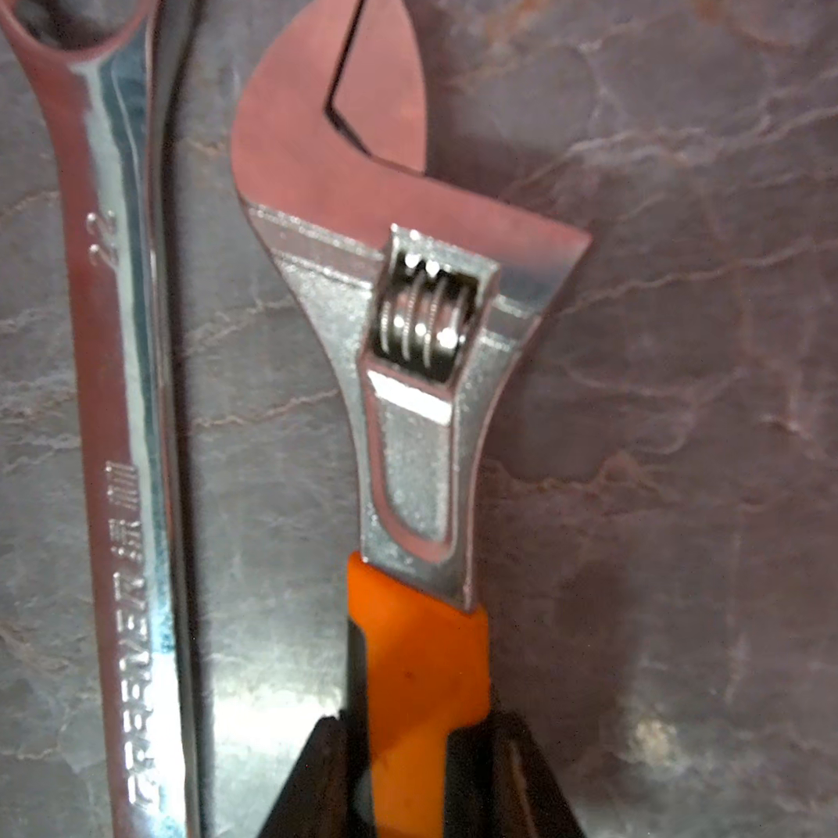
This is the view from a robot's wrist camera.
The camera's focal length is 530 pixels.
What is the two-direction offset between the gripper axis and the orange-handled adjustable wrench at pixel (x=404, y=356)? 0.1 inches left, 2.5 inches up
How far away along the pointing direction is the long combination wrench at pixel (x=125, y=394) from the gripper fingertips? approx. 1.2 inches
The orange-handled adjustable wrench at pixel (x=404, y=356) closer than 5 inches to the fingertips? yes
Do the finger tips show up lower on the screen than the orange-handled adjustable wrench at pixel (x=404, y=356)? yes
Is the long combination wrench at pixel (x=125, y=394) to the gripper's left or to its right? left
